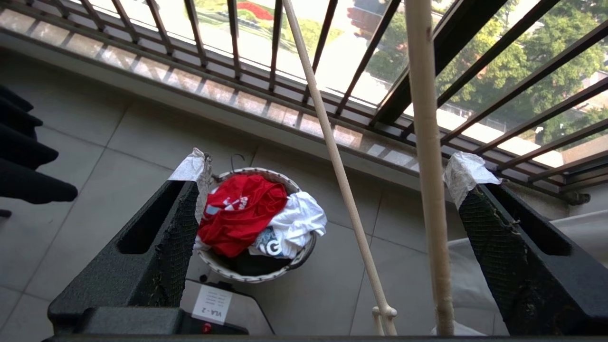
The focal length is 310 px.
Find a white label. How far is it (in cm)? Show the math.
Position in the image: (211, 304)
Endpoints: (196, 300), (228, 309)
Apparent size = √((228 − 196)² + (309 − 300)²) = 33 px
True size ≈ 10.0 cm
Distance from the camera = focal length × true size ÷ apparent size = 310 × 10.0 ÷ 33 = 93.9 cm
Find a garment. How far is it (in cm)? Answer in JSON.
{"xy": [239, 209], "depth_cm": 87.8}
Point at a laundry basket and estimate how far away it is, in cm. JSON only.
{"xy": [256, 272], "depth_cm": 93.2}
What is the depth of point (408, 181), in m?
1.270
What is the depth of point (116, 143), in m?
1.290
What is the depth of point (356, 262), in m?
1.281
